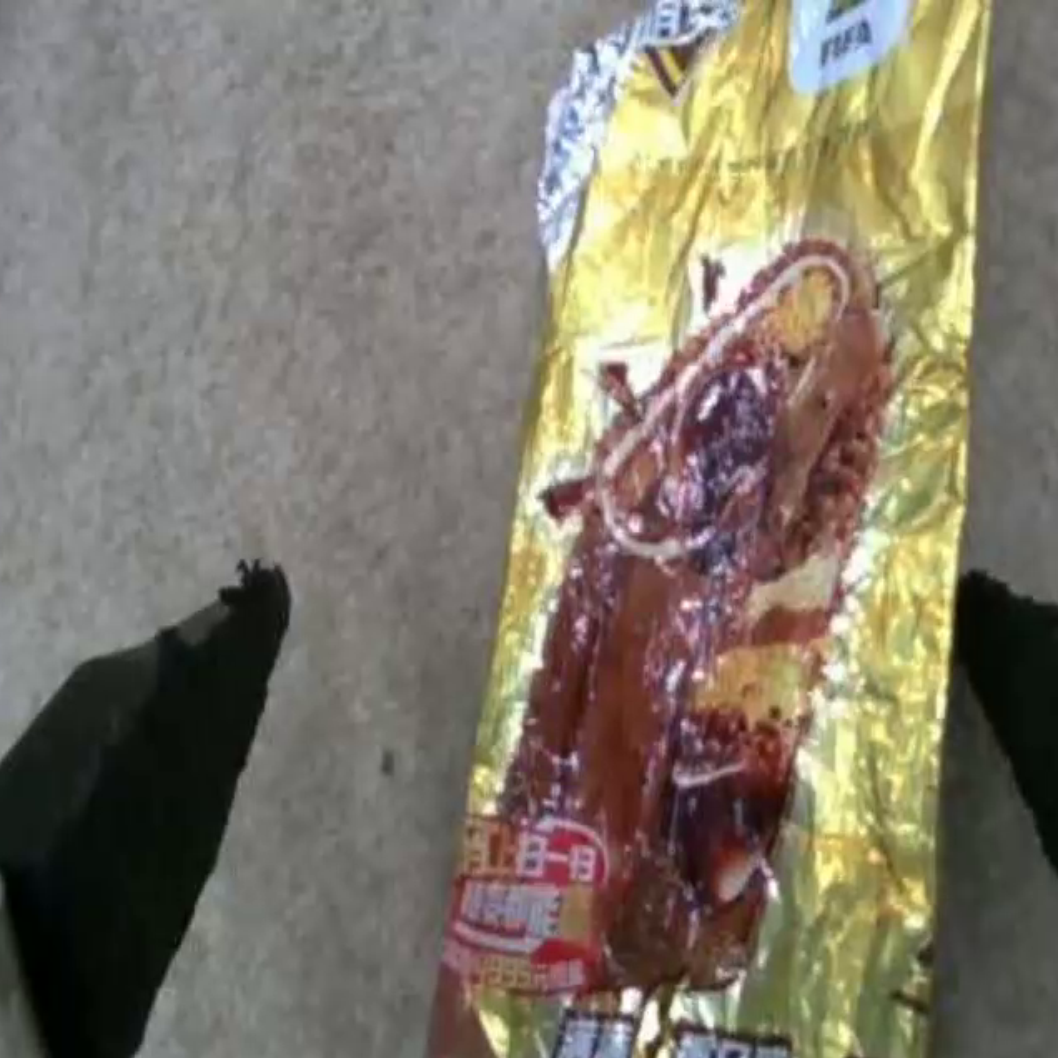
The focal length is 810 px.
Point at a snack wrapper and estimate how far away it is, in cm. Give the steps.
Pixel: (689, 934)
Edge pixels: (511, 548), (953, 579)
Size in the image = √((953 − 511)² + (579 − 548)²) = 443 px
Real size ≈ 6.4 cm
Distance from the camera = focal length × real size / size in the image = 810 × 6.4 / 443 = 11.7 cm
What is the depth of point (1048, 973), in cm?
11.0
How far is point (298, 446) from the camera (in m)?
0.16
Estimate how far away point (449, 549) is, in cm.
14.8
